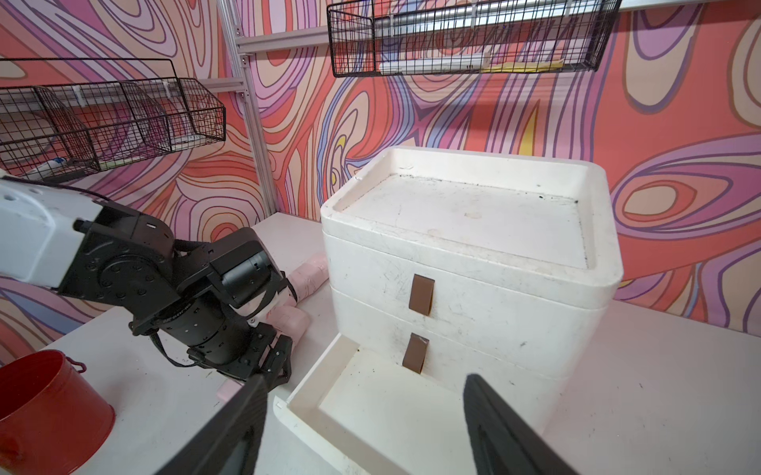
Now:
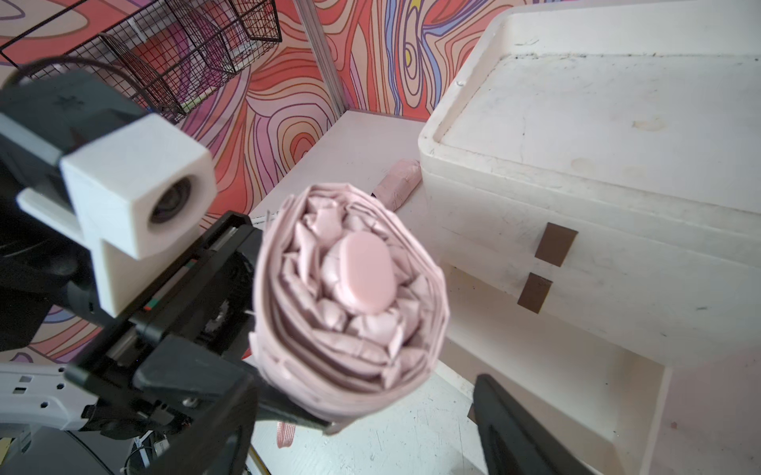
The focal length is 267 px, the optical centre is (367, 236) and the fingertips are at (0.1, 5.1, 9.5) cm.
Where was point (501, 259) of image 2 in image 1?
[389, 322]
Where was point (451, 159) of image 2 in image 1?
[344, 221]
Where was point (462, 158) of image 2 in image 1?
[352, 221]
